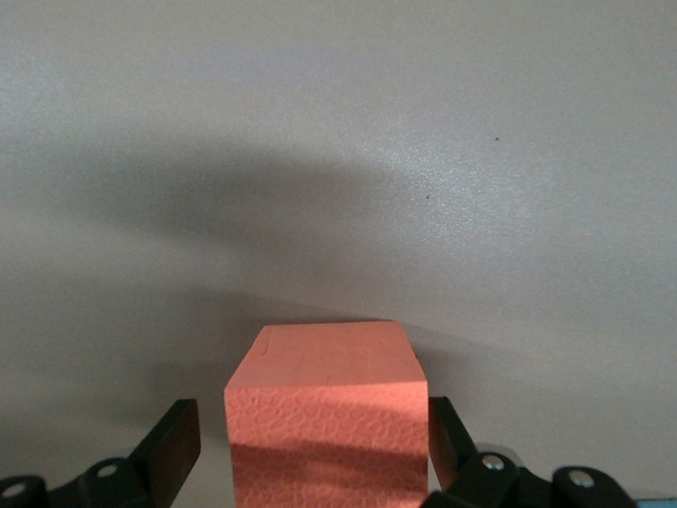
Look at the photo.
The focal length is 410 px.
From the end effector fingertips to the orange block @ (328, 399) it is 5.0 centimeters.
